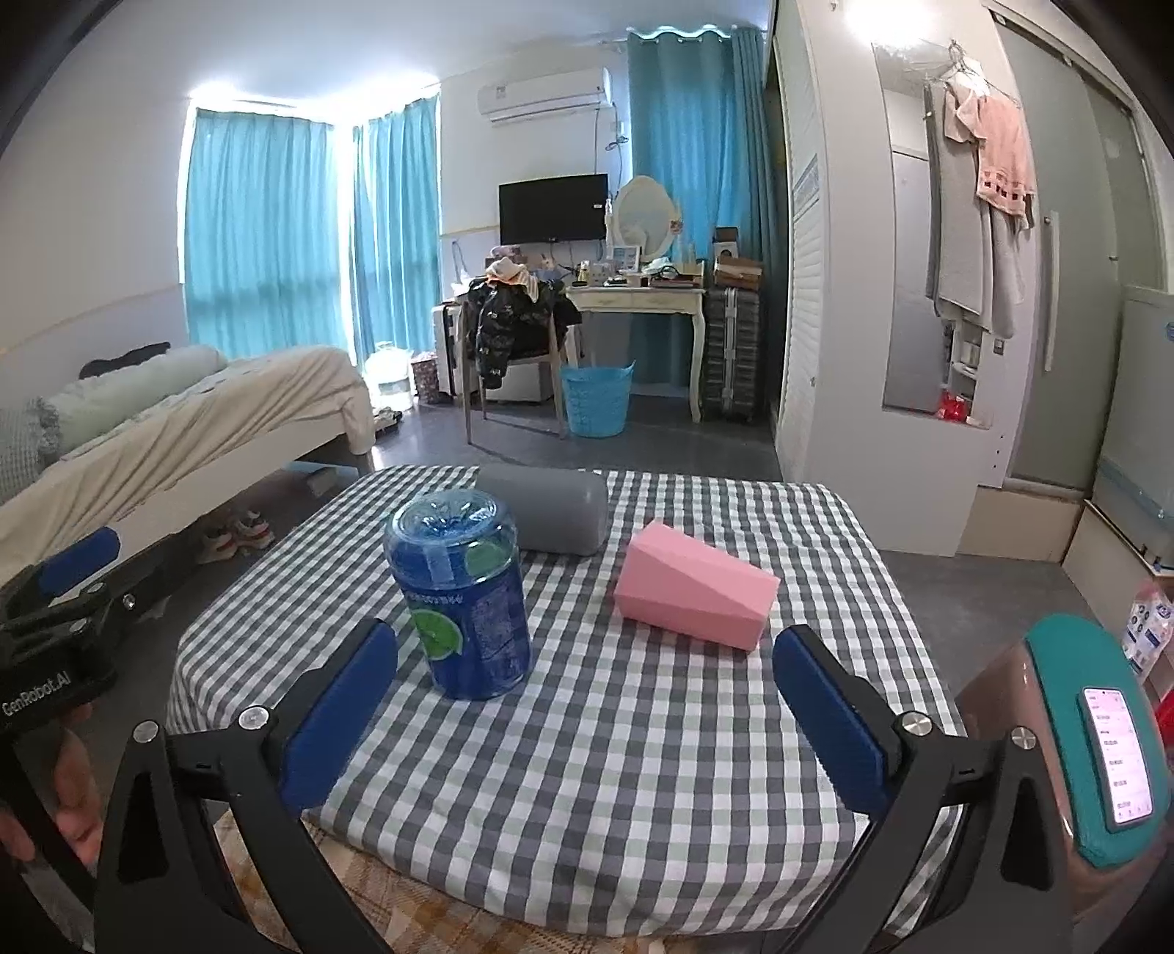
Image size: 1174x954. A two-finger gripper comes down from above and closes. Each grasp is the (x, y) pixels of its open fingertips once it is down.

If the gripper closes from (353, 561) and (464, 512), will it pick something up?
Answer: No

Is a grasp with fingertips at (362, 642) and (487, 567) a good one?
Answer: No

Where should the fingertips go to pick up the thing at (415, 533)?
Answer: [[373, 583], [536, 549]]

